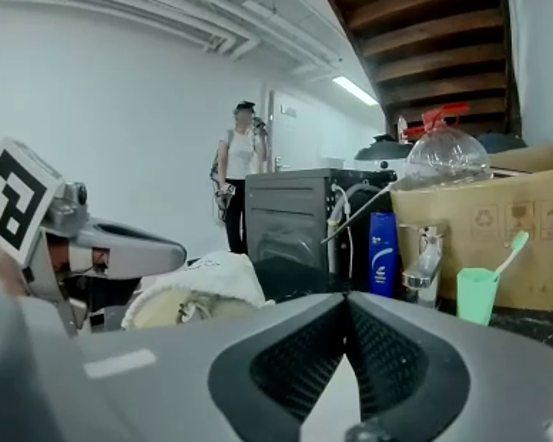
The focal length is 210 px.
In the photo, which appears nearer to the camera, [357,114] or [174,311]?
[174,311]

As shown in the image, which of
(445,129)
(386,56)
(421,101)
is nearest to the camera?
(445,129)

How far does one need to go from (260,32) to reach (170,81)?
101.9 cm

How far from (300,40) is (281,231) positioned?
2.159 metres

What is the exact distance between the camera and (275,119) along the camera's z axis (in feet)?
8.566

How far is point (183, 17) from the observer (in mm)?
1443

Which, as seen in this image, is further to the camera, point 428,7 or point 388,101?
point 388,101

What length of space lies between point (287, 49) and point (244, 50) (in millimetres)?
498

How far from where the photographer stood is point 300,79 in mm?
2734

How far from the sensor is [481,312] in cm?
22.4

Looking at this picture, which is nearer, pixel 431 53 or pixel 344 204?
pixel 344 204

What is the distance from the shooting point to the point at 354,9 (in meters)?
1.140

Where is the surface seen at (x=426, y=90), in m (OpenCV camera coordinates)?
(1.267, -1.151, 1.351)

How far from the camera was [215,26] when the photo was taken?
1.620m

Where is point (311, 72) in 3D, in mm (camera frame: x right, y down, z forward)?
(378, -2076, 2573)

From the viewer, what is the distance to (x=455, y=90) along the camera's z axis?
3.798 ft

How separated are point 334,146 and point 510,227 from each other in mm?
3411

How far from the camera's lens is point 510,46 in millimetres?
581

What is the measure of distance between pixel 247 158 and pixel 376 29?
1602 millimetres

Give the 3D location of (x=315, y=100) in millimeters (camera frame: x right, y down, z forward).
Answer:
(522, -1847, 2964)

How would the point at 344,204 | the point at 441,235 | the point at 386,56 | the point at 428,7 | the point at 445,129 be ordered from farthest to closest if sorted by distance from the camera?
the point at 386,56 → the point at 428,7 → the point at 344,204 → the point at 445,129 → the point at 441,235

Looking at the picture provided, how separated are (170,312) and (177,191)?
1.972 metres

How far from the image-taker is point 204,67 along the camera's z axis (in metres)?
1.999
